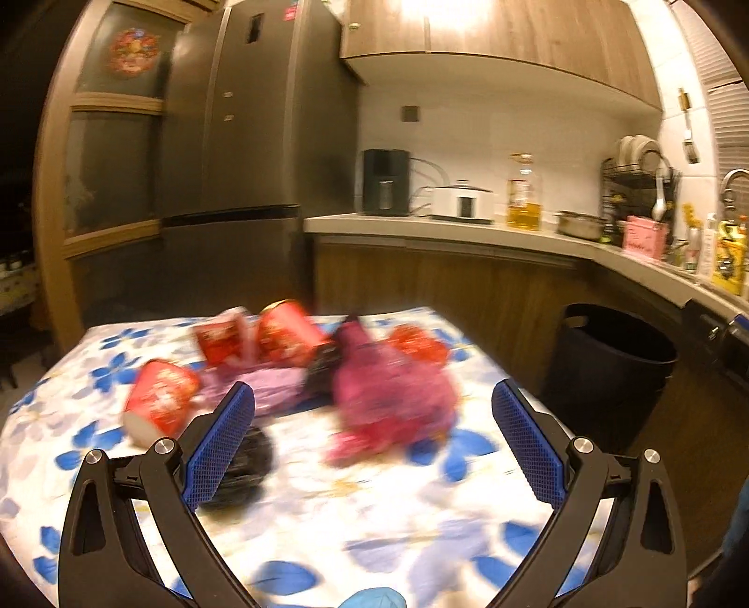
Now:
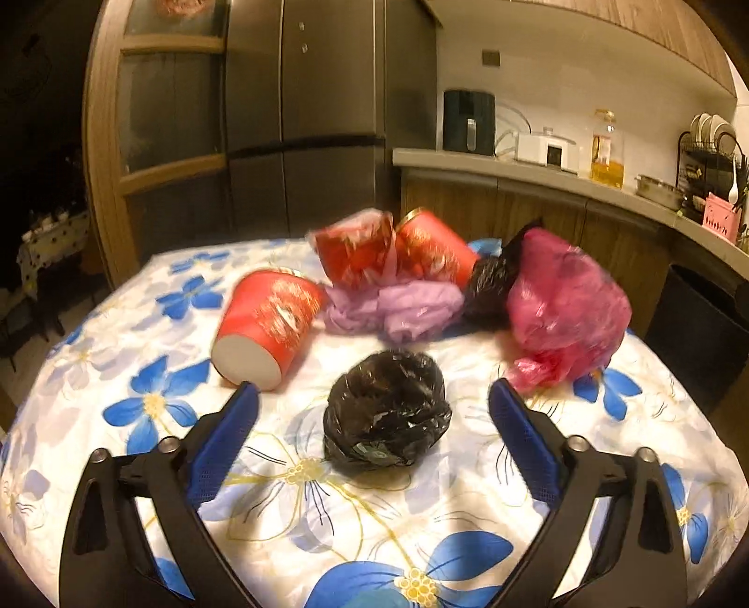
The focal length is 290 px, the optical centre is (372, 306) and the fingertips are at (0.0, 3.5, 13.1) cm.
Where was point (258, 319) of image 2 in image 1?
[145, 400]
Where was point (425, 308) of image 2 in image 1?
[267, 391]
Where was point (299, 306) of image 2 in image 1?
[177, 389]
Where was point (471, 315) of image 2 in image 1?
[324, 391]
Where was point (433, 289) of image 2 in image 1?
[276, 375]
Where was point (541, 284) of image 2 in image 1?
[355, 370]
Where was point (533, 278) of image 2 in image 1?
[350, 364]
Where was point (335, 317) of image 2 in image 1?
[209, 396]
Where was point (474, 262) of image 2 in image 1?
[317, 347]
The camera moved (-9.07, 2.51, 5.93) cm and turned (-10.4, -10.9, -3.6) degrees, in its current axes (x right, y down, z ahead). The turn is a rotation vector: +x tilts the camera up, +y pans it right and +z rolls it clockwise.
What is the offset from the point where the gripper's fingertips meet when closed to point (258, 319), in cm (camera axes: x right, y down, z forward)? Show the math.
In image 1: (145, 400)
Lens distortion: too large to triangulate
Estimated depth ~ 17.3 cm
Right of the camera ~ -7.2 cm
Down from the camera ~ 0.8 cm
From the fingertips = (right, down, depth) - fingertips = (-7.2, 0.8, 17.3) - (0.0, 3.5, 13.1) = (-7.2, -2.7, 4.2) cm
Between the fingers? no
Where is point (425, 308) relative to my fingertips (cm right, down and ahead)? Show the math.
In image 1: (267, 391)
Lens distortion: too large to triangulate
Estimated depth ~ 21.3 cm
Right of the camera = (x - centre x) * depth / focal length = (425 - 372) * 21.3 / 290 = 3.9 cm
Down from the camera = (y - centre y) * depth / focal length = (308 - 306) * 21.3 / 290 = 0.1 cm
From the fingertips = (right, down, depth) - fingertips = (3.9, 0.1, 21.3) - (0.0, 3.5, 13.1) = (3.9, -3.4, 8.2) cm
Between the fingers? no
